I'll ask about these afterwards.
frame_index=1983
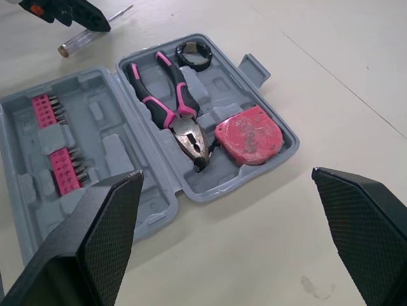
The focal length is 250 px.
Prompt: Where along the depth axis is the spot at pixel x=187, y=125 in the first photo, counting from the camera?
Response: Roughly 25.1 cm

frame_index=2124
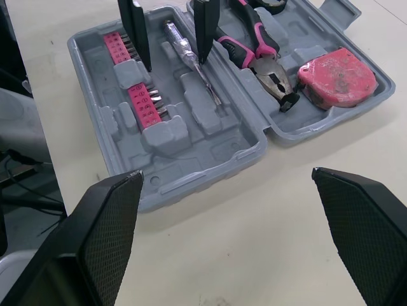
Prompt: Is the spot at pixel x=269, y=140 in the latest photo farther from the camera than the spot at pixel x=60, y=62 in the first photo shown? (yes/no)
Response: No

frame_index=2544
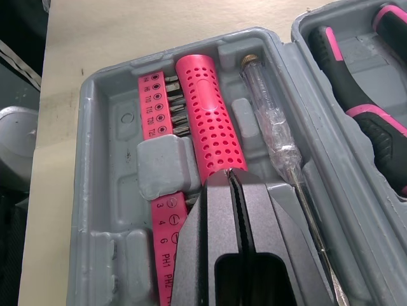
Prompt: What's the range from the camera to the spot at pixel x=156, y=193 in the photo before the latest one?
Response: Roughly 19.0 cm

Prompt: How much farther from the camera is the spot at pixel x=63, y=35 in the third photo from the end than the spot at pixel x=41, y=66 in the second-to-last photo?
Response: 8.3 cm

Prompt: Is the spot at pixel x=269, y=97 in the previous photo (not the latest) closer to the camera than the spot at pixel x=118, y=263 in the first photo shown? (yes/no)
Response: No

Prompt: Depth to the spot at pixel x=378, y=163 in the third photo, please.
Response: Roughly 10.8 cm

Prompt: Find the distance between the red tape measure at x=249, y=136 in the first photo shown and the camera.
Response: Roughly 23.9 cm

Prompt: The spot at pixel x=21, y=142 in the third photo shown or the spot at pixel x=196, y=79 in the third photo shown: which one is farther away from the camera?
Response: The spot at pixel x=21, y=142 in the third photo shown

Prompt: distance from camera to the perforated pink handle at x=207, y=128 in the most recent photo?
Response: Roughly 12.6 cm

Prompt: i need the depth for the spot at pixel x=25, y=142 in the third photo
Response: Roughly 25.9 cm

